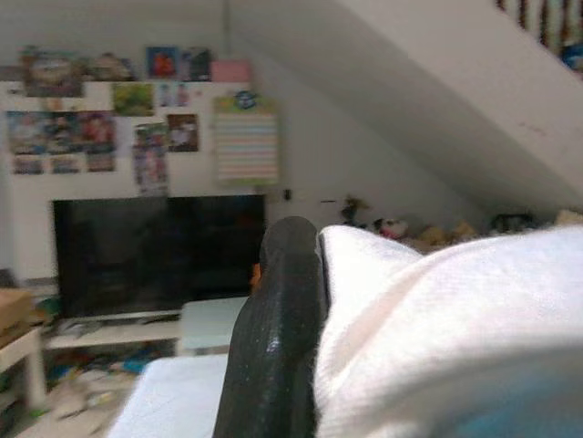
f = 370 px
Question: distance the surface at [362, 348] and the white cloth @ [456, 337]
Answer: That's roughly 2 centimetres.

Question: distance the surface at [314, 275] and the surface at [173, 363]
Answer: That's roughly 70 centimetres.

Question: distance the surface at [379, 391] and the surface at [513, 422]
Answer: That's roughly 2 centimetres.

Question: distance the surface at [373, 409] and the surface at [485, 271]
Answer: That's roughly 3 centimetres.

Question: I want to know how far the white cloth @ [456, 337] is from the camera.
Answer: About 6 centimetres.

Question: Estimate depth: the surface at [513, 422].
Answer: Roughly 6 centimetres from the viewpoint.

